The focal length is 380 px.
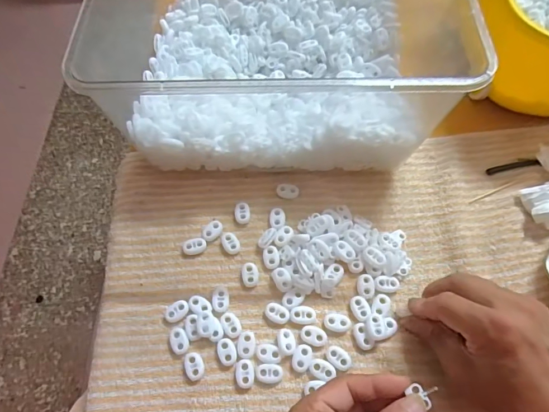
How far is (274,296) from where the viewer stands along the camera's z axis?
34.1 cm

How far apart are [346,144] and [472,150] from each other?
0.161 meters

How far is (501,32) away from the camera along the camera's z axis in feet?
1.240

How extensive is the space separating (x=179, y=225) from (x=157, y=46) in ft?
0.664

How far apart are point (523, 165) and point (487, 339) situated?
0.737 feet

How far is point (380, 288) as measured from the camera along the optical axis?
340mm

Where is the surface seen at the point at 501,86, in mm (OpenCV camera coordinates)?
(235, -123, 413)

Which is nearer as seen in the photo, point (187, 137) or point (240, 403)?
point (240, 403)

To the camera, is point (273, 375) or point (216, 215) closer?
point (273, 375)

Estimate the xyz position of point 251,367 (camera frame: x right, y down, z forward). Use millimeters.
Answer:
(-19, 134, 307)

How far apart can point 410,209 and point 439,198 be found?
0.031 metres

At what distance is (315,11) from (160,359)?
1.314 feet

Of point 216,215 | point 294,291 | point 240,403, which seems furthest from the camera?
point 216,215

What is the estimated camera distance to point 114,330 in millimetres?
325

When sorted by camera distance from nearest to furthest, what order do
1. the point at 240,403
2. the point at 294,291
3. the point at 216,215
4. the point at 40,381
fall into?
1. the point at 240,403
2. the point at 294,291
3. the point at 216,215
4. the point at 40,381

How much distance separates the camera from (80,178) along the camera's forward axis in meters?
1.008

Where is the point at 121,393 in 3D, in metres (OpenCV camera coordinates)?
(-0.126, 0.154, 0.300)

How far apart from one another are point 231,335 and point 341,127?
0.201 metres

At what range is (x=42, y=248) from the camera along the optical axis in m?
0.901

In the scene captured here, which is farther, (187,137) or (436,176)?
(436,176)

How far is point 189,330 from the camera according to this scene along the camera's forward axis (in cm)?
32.1

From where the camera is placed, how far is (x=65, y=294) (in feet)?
2.780

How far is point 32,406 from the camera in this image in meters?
0.737
